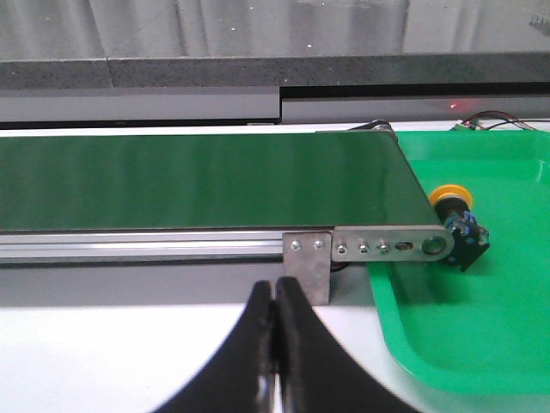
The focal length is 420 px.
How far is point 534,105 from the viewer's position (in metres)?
0.595

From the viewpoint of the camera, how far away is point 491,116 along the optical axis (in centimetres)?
59.5

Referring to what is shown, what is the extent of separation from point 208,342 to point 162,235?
0.266 feet

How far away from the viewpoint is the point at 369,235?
0.931 ft

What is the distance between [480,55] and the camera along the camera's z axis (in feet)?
1.774

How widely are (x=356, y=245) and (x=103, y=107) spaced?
1.505 ft

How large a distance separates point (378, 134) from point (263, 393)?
0.370 metres

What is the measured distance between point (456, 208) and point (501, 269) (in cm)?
5.9

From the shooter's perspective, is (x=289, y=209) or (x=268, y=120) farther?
(x=268, y=120)

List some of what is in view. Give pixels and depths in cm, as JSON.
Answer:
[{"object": "green tray", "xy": [481, 327], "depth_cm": 29.6}, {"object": "green conveyor belt", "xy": [197, 181], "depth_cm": 34.2}, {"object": "button", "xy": [457, 221], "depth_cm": 33.1}, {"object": "metal bracket", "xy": [309, 262], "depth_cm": 29.8}]

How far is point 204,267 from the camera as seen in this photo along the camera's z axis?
1.192 feet

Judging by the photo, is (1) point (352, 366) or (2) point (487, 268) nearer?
(1) point (352, 366)

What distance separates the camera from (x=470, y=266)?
1.140ft

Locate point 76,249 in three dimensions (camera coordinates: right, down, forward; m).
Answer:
(-0.135, 0.037, 0.295)

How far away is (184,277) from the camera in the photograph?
0.352m

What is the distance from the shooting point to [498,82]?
559mm

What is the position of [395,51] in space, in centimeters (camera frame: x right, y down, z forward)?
(16.1, -18.9, 55.6)

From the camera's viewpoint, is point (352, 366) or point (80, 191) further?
point (80, 191)
